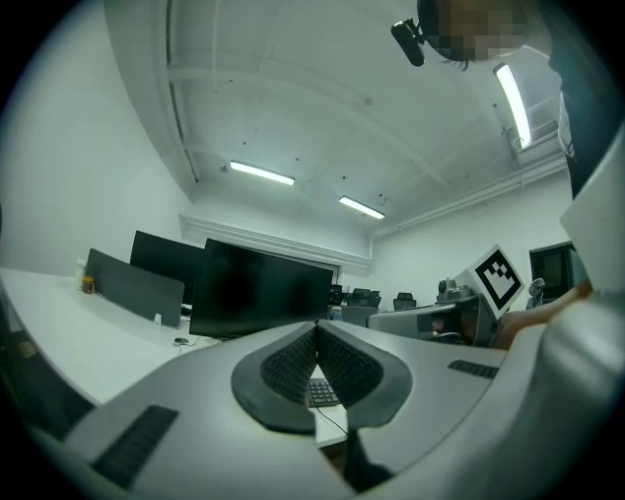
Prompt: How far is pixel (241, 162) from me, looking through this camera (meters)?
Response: Roughly 2.292 m.

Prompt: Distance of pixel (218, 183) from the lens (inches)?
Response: Depth: 136.1 in.

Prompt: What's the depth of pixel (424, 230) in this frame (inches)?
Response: 121.7 in.

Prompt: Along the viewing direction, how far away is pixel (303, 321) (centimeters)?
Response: I'd estimate 67.9 cm.

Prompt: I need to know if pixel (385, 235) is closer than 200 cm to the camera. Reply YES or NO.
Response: NO

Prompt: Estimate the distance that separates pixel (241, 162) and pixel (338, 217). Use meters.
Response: I get 3.046 m.

